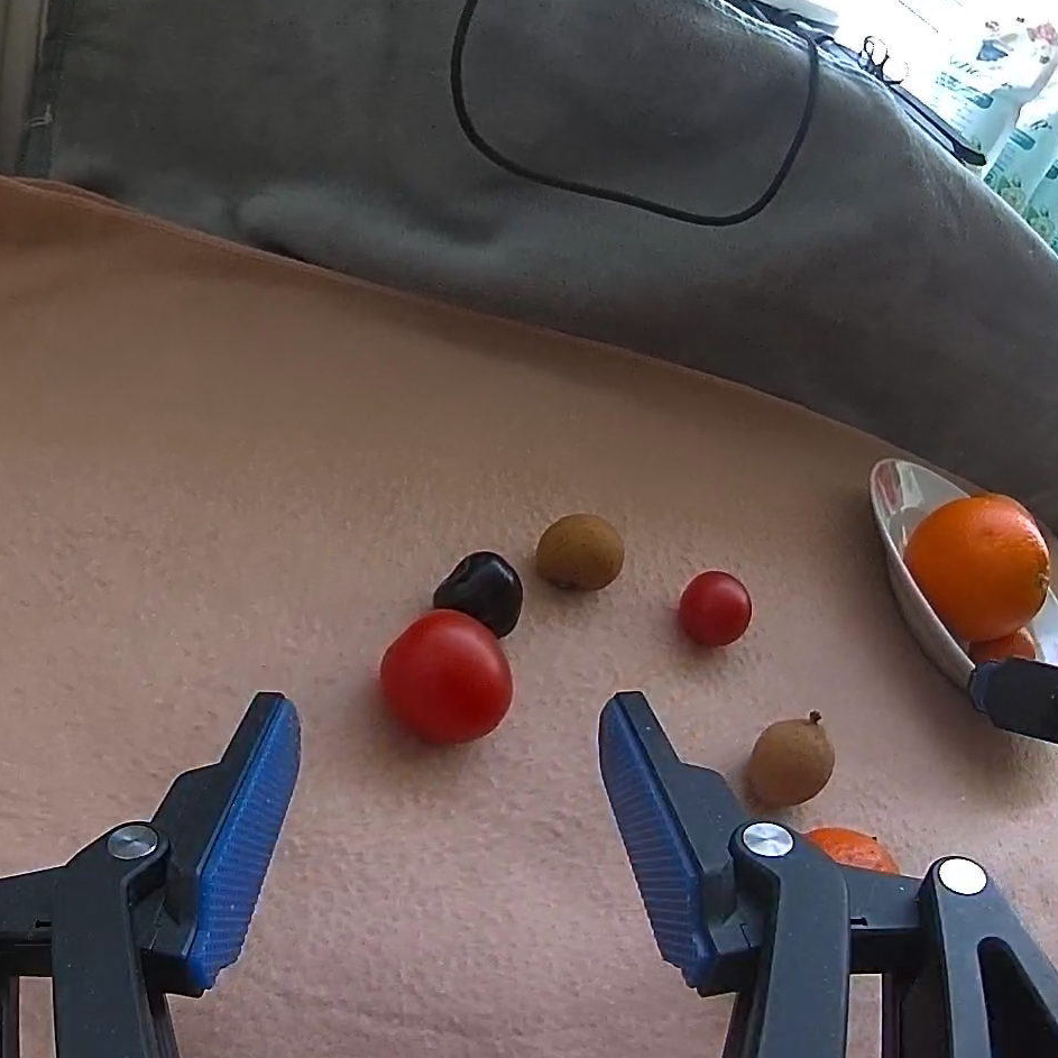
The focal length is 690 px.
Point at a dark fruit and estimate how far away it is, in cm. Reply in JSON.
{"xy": [485, 586], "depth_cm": 19.0}
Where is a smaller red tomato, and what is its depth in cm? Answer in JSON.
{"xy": [716, 606], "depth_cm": 21.5}
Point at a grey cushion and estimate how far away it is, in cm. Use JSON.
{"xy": [248, 24], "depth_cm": 22.1}
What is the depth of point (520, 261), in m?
0.286
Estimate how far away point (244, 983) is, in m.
0.113
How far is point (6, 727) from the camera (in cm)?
13.1
